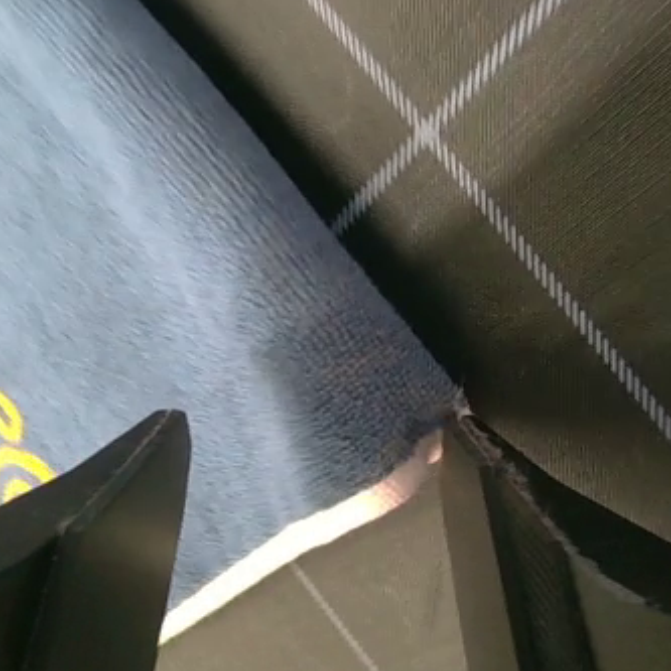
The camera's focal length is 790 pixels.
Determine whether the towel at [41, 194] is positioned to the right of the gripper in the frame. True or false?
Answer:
False
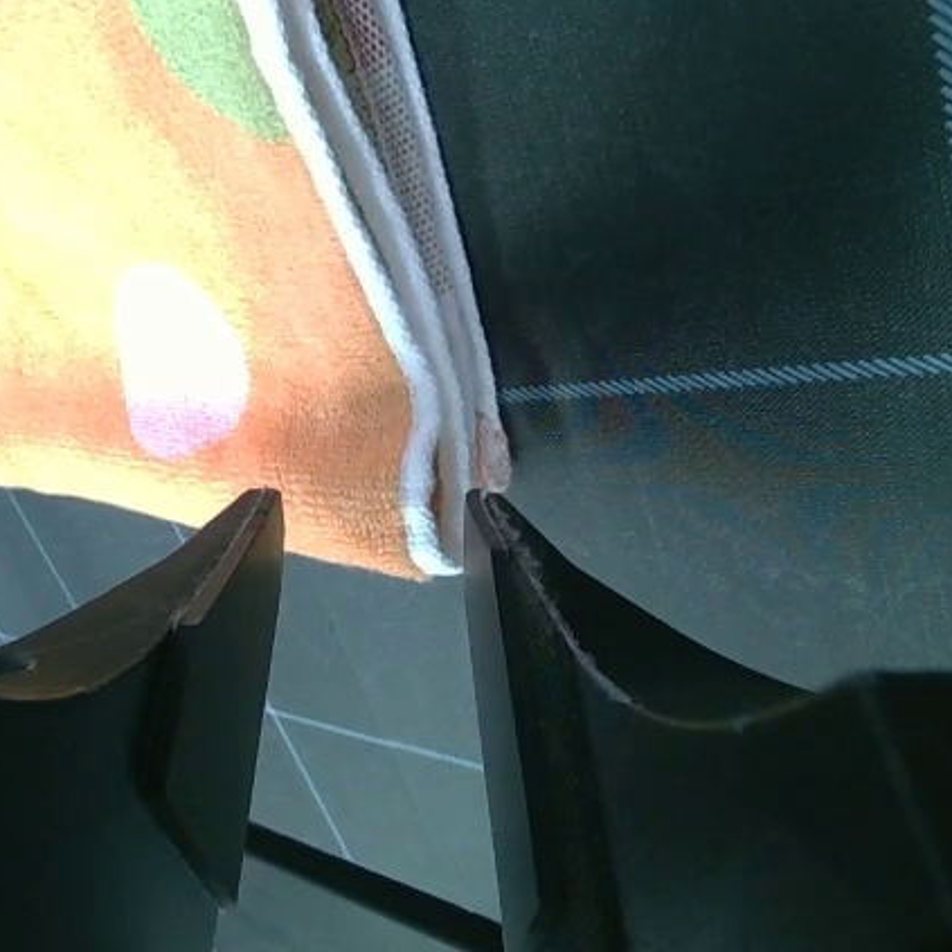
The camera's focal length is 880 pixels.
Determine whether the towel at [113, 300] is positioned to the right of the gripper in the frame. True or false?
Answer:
False
